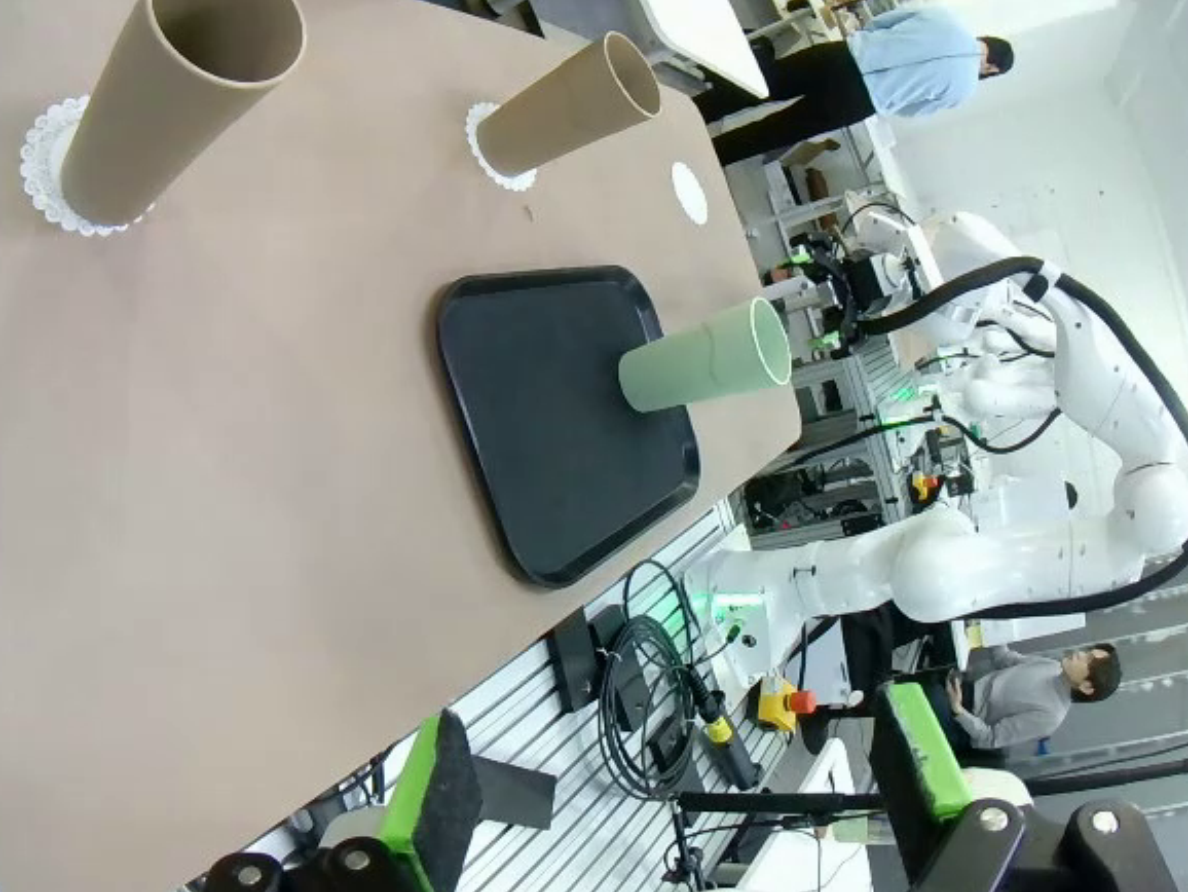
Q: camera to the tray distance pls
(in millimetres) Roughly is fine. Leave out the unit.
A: 655
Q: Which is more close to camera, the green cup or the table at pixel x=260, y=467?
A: table
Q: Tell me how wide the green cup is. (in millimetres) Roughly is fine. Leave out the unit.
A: 72
